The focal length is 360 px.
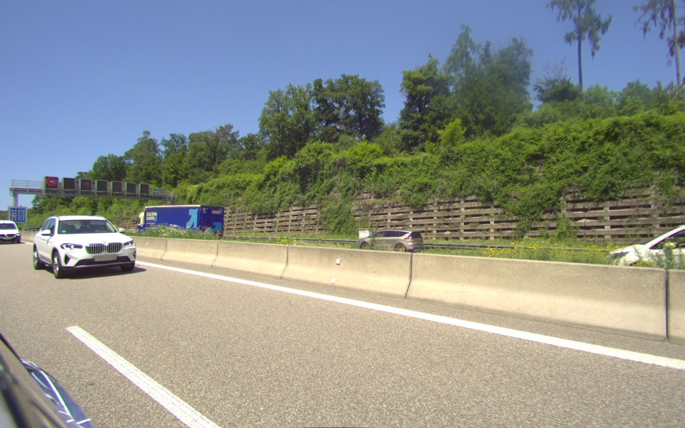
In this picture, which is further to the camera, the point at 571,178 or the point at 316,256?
the point at 571,178

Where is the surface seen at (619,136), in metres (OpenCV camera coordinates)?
(18.79, -4.92, 23.67)

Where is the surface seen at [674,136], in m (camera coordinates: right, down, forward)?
(20.56, -4.53, 21.72)

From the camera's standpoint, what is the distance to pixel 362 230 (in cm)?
3457

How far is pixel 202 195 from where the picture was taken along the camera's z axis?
60137mm

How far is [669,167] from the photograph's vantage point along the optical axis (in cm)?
2142

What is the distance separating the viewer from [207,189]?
2280 inches

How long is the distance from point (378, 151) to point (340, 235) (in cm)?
964

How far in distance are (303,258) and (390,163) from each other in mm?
28209

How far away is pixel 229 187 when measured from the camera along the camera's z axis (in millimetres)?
54657

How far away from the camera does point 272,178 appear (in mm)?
48352

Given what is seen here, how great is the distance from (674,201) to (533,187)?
25.0 ft

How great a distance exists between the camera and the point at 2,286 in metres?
8.11

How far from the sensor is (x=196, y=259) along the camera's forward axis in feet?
38.9

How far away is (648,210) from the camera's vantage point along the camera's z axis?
856 inches

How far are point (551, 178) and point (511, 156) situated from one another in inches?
130

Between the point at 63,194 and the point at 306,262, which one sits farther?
the point at 63,194

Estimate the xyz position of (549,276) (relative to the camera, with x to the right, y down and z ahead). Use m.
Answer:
(3.02, 0.87, 5.05)

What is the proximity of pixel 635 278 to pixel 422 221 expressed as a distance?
27.4 metres

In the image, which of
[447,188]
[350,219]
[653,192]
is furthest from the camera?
[350,219]

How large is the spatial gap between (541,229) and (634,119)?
8783 millimetres

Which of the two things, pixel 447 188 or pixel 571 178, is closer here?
pixel 571 178

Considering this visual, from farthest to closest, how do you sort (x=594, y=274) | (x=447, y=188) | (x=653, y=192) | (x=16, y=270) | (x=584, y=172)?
(x=447, y=188)
(x=584, y=172)
(x=653, y=192)
(x=16, y=270)
(x=594, y=274)
